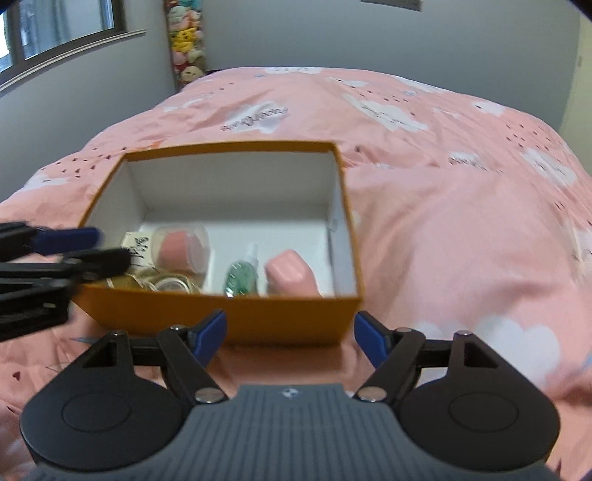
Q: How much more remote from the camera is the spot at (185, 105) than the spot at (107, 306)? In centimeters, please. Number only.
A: 45.1
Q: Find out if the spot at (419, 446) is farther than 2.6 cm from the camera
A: yes
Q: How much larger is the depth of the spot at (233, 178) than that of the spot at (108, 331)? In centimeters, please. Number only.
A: 8.9
